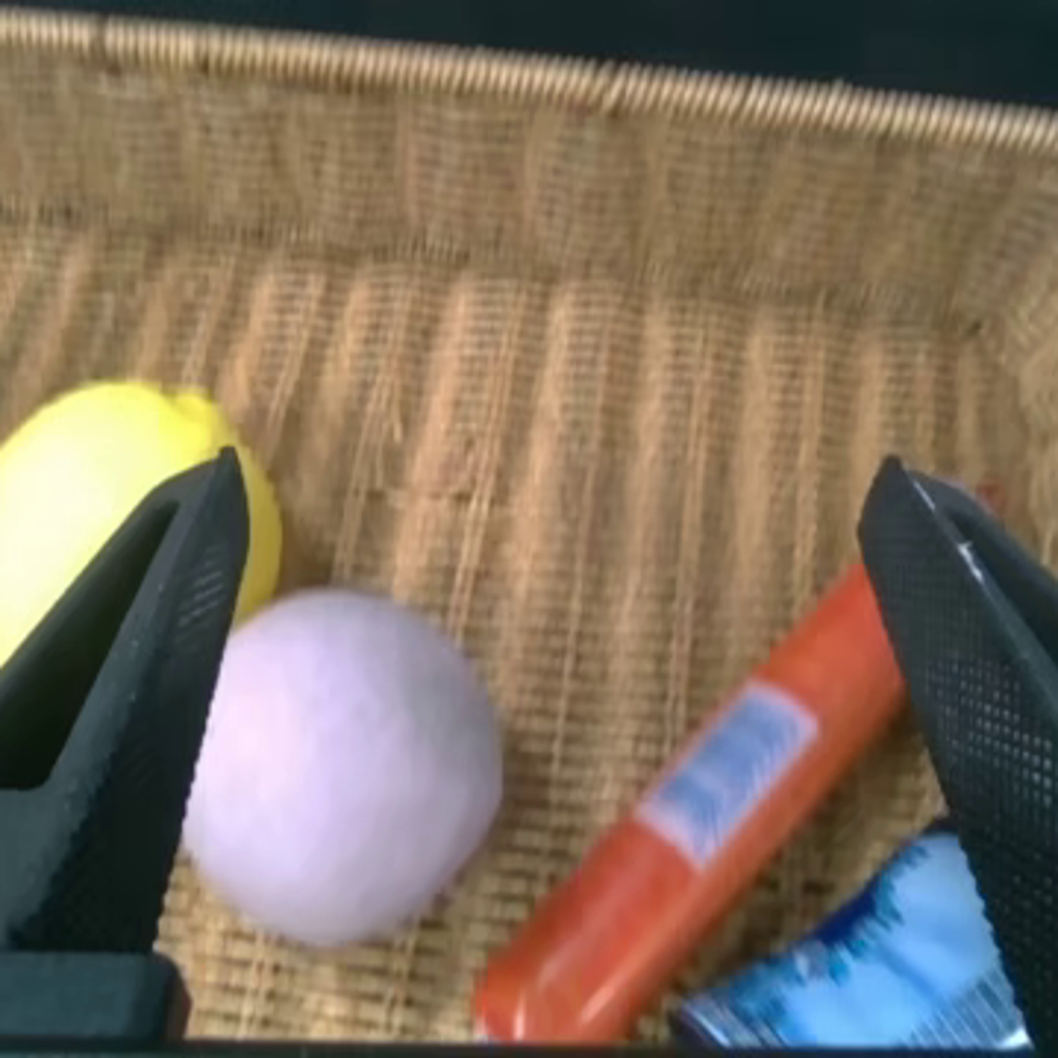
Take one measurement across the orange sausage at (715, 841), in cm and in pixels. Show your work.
Actual size ≈ 2.5 cm
Endpoints: (655, 786), (753, 875)
Size in the image = sqrt((753 - 655)^2 + (875 - 786)^2) = 132 px
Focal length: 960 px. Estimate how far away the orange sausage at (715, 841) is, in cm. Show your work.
Depth = focal length * actual size / size in the image = 960 * 2.5 / 132 = 18.2 cm
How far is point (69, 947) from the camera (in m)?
0.081
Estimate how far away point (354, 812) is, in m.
0.169
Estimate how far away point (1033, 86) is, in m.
0.332
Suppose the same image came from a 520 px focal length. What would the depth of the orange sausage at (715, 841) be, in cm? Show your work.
Depth = focal length * actual size / size in the image = 520 * 2.5 / 132 = 9.8 cm
